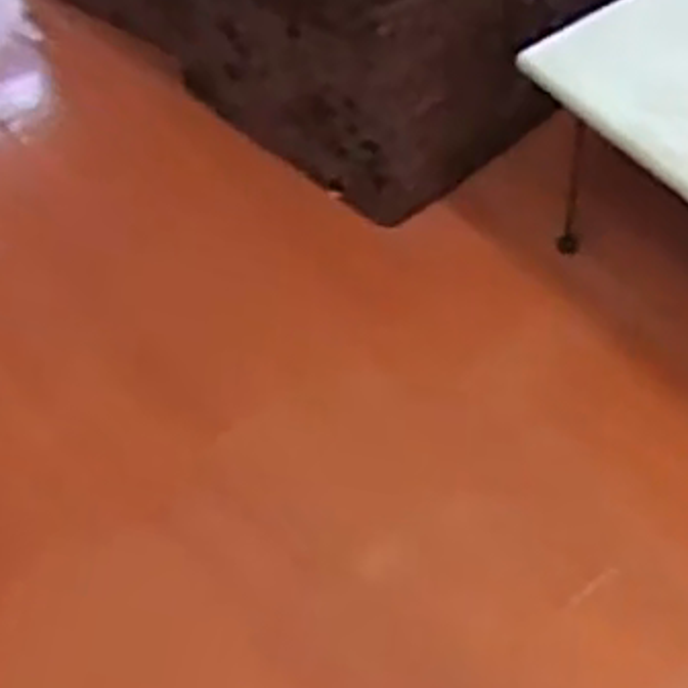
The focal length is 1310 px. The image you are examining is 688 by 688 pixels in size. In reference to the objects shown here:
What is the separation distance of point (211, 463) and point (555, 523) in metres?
0.376

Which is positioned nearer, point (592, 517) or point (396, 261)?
point (592, 517)

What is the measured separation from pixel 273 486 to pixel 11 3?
82.2 centimetres

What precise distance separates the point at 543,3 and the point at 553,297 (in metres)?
0.343

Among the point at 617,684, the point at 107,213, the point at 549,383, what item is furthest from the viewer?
the point at 107,213

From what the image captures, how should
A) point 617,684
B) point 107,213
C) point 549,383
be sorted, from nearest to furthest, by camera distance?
point 617,684, point 549,383, point 107,213

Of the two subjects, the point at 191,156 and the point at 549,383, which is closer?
the point at 549,383

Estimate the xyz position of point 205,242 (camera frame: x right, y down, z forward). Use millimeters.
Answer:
(-165, -123, 1615)

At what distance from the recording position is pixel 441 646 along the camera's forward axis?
130.8cm

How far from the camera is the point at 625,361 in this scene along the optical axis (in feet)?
4.698

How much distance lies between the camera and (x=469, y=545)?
4.465 ft

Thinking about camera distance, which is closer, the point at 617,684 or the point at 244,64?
the point at 617,684

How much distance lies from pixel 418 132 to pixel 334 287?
0.207m

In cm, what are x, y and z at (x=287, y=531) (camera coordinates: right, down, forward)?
(-5.7, 19.5, 140.6)

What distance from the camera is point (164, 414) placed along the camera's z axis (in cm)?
149.5

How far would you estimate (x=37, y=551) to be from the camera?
139.7cm

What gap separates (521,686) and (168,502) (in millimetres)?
420

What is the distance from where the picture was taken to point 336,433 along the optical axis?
146.7 cm

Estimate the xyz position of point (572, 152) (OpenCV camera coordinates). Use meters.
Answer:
(0.272, -0.229, 1.543)

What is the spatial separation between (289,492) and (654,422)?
0.397 metres

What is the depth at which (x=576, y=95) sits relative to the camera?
1.248 meters

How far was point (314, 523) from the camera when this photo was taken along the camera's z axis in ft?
4.618

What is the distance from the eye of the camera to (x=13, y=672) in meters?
1.323
